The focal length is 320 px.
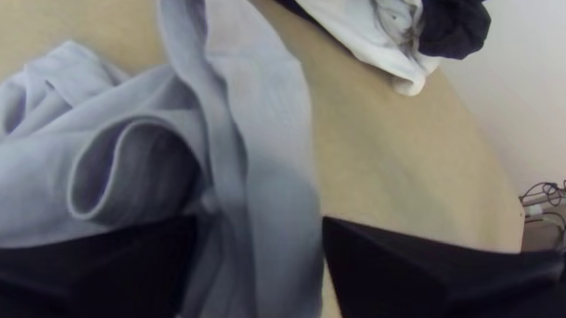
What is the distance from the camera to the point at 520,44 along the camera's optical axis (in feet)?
1.370

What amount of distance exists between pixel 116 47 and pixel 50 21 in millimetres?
59

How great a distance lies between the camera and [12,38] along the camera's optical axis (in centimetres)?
15.2

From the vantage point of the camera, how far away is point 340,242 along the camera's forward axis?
0.091m

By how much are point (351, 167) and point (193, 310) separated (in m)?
0.197

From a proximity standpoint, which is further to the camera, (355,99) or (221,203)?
(355,99)

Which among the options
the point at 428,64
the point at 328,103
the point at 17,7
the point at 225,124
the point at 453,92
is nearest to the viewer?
the point at 225,124

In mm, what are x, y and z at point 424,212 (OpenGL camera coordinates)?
(145, -56, -302)

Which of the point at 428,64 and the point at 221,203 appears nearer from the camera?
the point at 221,203

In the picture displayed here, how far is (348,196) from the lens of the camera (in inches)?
10.05

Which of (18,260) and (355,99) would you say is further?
(355,99)

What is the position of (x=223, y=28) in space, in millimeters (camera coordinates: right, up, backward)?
(-20, 45, -102)

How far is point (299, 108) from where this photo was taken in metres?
0.104

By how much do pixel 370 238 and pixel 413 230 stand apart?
240mm

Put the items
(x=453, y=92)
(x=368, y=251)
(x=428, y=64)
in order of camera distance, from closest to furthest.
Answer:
(x=368, y=251)
(x=428, y=64)
(x=453, y=92)

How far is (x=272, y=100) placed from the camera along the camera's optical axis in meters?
0.100

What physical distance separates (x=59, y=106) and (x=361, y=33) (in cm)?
26.4

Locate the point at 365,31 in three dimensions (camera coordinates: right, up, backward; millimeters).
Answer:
(82, 123, -289)

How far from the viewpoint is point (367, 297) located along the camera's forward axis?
0.072 m

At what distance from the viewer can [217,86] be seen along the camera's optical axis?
0.323ft

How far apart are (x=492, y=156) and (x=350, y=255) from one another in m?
0.485

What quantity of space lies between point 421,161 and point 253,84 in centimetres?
27.8

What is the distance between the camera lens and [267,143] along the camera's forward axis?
0.096 m
